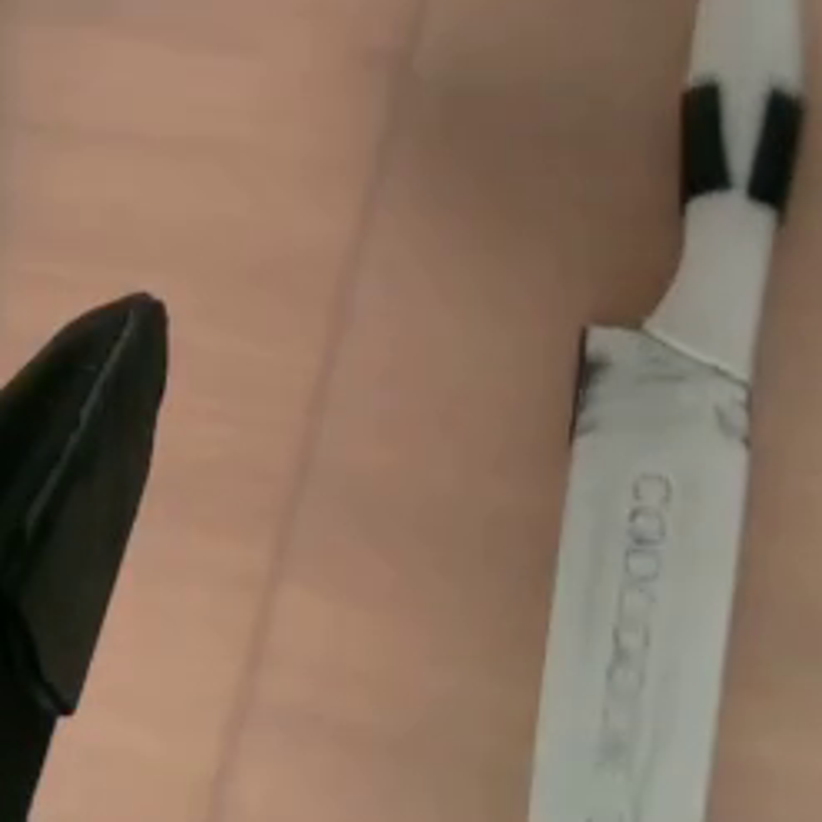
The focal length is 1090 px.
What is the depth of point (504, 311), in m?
0.301
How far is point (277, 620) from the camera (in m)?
0.283
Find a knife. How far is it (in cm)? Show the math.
Position in the image: (650, 544)
Opposite edges: (576, 413), (747, 437)
Span in the image = √((747 - 576)² + (437 - 413)²) = 173 px
Real span ≈ 4.4 cm
Distance from the camera = focal length · real span / span in the image = 1090 · 4.4 / 173 = 27.7 cm
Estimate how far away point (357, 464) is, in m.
0.293
